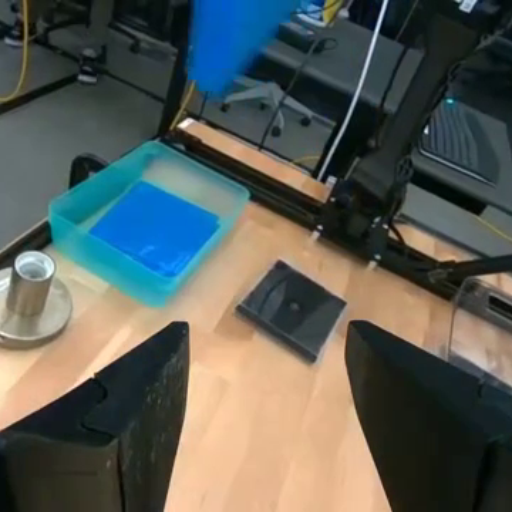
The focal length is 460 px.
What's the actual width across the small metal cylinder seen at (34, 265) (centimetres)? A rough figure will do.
4 centimetres
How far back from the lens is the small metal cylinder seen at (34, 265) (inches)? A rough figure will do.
18 inches
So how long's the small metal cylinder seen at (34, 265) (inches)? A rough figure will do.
3 inches
